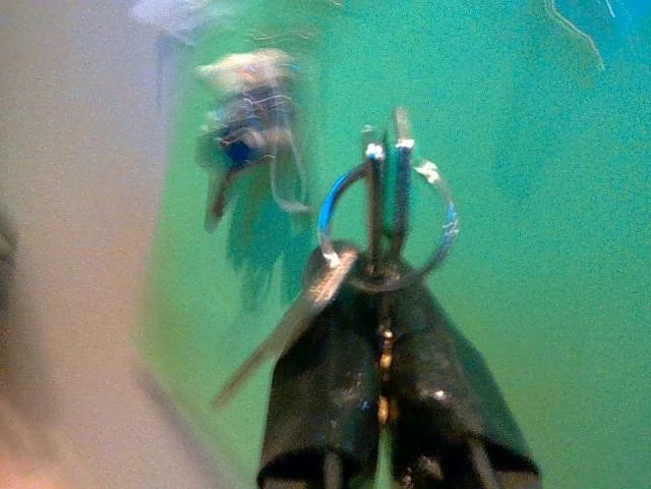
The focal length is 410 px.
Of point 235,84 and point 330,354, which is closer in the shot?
point 330,354

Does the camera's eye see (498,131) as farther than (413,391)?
Yes

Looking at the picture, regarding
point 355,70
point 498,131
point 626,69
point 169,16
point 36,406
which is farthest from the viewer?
point 36,406

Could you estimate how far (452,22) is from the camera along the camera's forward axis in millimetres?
136

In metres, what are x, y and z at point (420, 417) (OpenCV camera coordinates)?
(0.014, 0.026, 0.060)

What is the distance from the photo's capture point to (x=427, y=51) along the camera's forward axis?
0.468 ft

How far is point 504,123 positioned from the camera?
0.132 meters

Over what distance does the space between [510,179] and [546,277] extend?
0.034 m

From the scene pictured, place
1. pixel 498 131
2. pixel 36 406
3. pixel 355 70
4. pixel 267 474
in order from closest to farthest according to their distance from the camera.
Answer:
1. pixel 267 474
2. pixel 498 131
3. pixel 355 70
4. pixel 36 406

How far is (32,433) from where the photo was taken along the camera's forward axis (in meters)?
0.818

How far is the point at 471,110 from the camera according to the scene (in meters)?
0.137

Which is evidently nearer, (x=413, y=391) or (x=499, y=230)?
(x=413, y=391)

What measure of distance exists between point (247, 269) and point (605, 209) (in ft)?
0.544

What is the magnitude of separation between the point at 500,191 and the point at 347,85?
0.244ft

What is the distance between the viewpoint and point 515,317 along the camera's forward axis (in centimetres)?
14.1

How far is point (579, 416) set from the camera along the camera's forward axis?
13.3cm

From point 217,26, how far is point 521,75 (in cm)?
15.2

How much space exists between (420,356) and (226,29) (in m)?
0.195

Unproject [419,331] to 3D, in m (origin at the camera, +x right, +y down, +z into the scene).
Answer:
(0.016, 0.015, 0.068)

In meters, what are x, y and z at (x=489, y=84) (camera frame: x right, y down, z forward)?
(0.055, -0.051, 0.132)

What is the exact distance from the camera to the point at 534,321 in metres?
0.137

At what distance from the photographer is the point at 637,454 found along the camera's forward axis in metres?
0.125

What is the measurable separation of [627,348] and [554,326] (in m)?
0.020
